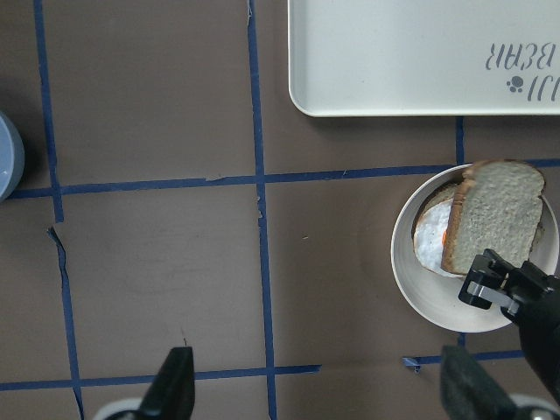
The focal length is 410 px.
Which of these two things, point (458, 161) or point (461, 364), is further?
point (458, 161)

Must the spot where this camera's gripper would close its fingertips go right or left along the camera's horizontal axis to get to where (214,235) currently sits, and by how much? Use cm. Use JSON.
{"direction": "left", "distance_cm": 9.4}

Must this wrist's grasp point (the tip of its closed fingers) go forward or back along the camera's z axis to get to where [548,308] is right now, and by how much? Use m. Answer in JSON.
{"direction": "forward", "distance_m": 0.126}

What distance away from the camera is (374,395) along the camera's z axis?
512mm

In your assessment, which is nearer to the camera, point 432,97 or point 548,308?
point 548,308

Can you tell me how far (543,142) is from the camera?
0.489 meters

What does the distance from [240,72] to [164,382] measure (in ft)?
1.351

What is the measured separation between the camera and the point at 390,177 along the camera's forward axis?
488 mm

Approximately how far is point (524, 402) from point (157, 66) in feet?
2.016

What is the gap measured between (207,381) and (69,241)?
23.9 centimetres

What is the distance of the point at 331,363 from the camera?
50.7 cm

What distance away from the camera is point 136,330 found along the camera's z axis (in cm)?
49.8

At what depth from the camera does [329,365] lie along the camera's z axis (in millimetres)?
507

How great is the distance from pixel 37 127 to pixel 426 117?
45.8 centimetres

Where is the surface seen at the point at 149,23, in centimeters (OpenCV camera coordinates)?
(-15.3, -21.7, 46.5)

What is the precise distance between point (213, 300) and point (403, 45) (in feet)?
1.237

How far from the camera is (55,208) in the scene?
482 millimetres

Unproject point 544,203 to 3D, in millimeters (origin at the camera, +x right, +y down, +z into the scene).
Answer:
(302, -10, 467)

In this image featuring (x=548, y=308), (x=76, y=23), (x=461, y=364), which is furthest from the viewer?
(x=76, y=23)

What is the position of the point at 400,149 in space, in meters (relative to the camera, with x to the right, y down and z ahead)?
(0.141, -0.075, 0.485)

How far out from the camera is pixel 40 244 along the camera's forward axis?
485 mm

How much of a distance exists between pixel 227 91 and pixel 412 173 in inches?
9.45

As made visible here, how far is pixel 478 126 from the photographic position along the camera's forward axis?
0.485 metres

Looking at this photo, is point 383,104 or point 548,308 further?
point 383,104

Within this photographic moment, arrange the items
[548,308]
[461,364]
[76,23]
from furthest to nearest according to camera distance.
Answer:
[76,23]
[548,308]
[461,364]

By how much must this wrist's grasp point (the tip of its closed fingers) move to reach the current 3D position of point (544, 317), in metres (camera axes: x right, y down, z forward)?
(0.173, 0.017, 0.126)

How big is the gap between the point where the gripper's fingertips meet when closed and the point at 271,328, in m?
0.353
